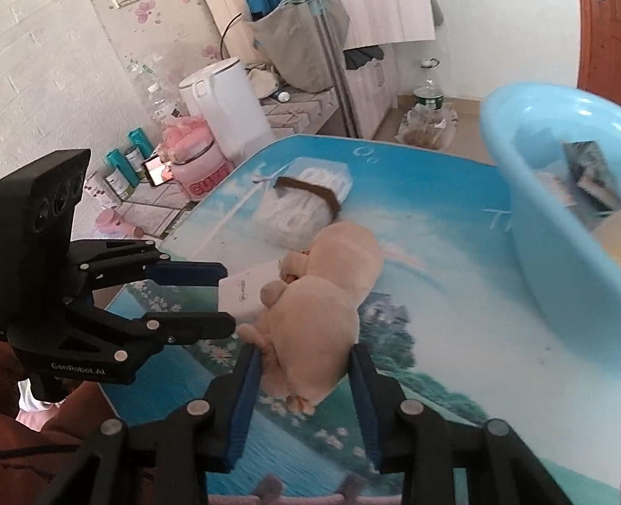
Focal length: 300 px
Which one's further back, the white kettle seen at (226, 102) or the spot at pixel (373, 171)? white kettle seen at (226, 102)
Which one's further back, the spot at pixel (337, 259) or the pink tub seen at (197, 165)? pink tub seen at (197, 165)
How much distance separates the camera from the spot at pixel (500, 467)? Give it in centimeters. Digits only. 4.6
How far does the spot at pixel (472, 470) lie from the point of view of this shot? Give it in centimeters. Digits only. 5.6
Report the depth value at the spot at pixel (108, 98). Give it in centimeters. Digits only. 58.2
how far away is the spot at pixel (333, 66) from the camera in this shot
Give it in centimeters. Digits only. 56.2
